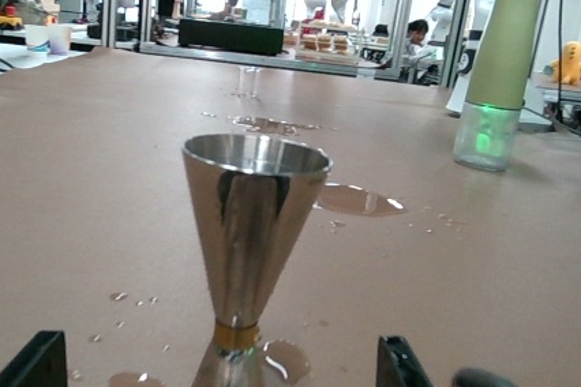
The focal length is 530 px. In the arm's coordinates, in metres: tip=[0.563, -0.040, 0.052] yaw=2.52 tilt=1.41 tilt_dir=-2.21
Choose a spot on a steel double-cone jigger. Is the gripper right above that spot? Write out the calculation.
Steel double-cone jigger: at (255, 183)
Spot straight below the gripper: (221, 360)
Error right in the image: about 0.005 m
Error up in the image: about -0.006 m, ignoring height (the point only appears above the landing spot because of the viewpoint)
Image right, in the arm's axes = (cos(yaw), sin(yaw)) = (cos(2.52), sin(2.52)) = (-0.813, 0.582)
Image up, in the arm's axes = (-sin(yaw), cos(yaw)) = (-0.582, -0.813)
Move = error right * image right + error up * image up = 0.005 * (-0.813, 0.582) + (-0.006) * (-0.582, -0.813) = (-0.001, 0.008) m
Target = tip + move = (0.563, -0.040) + (-0.001, 0.008) = (0.562, -0.032) m
Length of the move = sqrt((-0.001)^2 + 0.008^2) = 0.008 m
Lined up (within 0.02 m)? 0.008 < 0.02, so yes
